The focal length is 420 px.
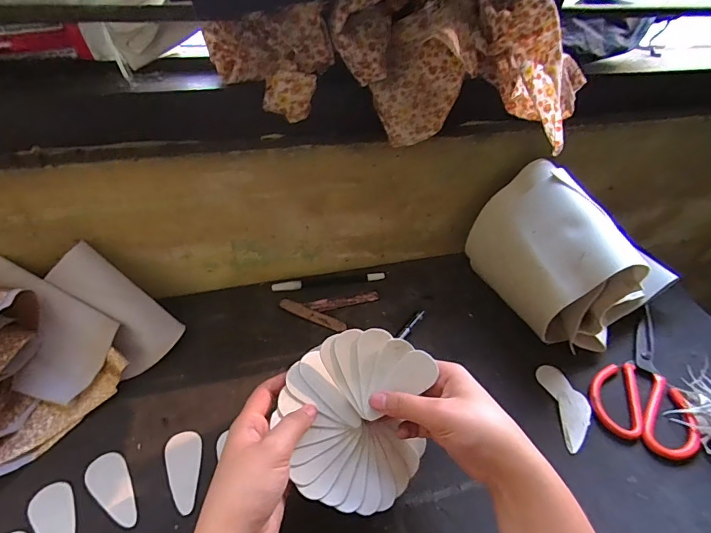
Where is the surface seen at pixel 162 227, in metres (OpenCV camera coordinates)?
(-0.211, -0.043, 0.444)

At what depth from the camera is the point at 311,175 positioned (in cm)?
45.4

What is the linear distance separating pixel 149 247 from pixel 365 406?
0.974 ft

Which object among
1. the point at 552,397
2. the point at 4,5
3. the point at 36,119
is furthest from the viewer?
the point at 552,397

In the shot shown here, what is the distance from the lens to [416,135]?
41.5 cm

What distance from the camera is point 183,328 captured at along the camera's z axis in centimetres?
46.6

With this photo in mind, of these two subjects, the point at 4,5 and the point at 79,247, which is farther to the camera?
the point at 79,247

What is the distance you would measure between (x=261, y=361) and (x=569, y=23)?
0.510 meters

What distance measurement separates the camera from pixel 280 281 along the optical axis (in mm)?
536

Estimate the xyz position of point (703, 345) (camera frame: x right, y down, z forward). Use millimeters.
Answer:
(426, 97, 530)

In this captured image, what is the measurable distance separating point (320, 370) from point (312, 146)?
0.228 metres

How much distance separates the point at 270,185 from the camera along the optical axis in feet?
1.465

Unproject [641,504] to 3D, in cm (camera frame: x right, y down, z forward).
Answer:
(25.7, 21.5, 38.8)

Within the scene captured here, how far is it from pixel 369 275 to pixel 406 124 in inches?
8.25

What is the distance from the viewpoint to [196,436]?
1.288 feet

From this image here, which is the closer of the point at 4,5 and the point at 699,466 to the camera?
the point at 4,5

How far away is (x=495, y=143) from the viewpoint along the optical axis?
0.495 metres

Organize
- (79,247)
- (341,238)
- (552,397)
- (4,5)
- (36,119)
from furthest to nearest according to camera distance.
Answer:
(341,238) → (552,397) → (79,247) → (36,119) → (4,5)

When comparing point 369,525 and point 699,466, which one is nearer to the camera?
point 369,525

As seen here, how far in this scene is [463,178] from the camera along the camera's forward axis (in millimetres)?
515

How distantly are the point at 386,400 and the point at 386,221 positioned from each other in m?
0.259

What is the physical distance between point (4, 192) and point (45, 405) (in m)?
0.205

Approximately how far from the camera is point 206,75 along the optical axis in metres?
0.397
